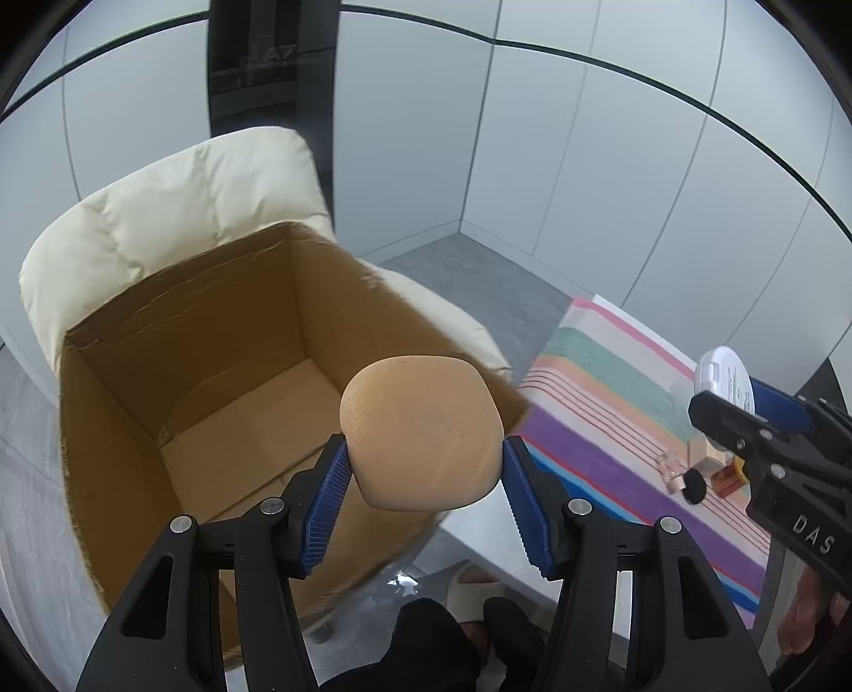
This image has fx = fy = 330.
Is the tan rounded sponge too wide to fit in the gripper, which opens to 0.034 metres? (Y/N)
Y.

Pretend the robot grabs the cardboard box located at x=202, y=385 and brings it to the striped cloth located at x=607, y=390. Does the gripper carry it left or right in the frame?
right

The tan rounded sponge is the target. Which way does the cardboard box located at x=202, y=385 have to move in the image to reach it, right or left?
right

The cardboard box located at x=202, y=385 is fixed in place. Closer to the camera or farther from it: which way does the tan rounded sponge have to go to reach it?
farther

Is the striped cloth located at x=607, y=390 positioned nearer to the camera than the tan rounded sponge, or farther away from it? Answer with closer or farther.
farther

